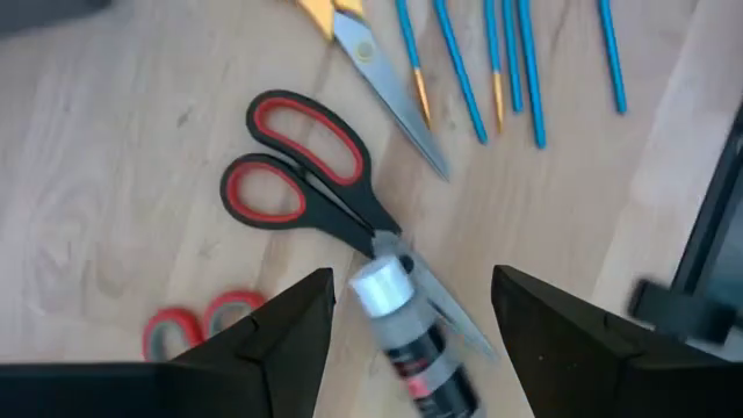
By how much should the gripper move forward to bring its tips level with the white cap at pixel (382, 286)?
6.3 cm or so.
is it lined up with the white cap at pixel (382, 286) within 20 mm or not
no
